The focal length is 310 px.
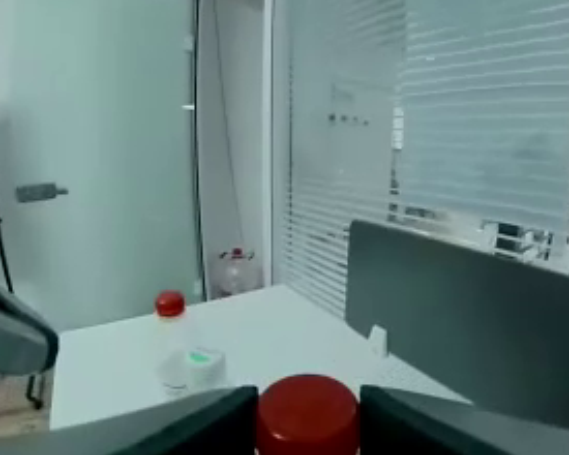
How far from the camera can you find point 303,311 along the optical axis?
75.6 cm

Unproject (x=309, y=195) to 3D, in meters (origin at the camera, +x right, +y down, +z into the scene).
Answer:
(0.067, -0.087, 0.836)

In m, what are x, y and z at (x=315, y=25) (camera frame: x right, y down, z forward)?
(0.074, -0.521, 0.724)

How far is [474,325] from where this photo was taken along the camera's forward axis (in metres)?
0.403

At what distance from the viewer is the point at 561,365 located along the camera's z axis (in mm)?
291

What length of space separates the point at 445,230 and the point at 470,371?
0.795ft

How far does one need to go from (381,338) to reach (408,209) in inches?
10.02

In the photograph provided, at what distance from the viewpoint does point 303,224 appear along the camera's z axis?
34.23 inches

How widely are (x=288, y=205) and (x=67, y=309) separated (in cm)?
134.3

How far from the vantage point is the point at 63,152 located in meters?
1.317

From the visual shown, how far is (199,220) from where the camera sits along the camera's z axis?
1.788 m

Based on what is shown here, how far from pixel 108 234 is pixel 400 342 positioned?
149.3cm

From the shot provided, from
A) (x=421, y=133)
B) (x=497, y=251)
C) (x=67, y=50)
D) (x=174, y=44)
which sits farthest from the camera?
(x=174, y=44)

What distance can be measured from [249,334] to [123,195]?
1213mm

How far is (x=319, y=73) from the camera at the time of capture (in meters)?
0.743

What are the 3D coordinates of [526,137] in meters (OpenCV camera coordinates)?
(0.353, -0.135, 0.375)

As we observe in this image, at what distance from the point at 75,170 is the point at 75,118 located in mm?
248

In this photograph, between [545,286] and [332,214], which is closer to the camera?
[545,286]

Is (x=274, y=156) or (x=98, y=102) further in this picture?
(x=98, y=102)

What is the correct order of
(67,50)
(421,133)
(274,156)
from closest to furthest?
(421,133) → (274,156) → (67,50)

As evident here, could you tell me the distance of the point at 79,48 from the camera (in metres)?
1.262

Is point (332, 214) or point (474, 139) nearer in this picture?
point (474, 139)

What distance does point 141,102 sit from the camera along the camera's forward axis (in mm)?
1492
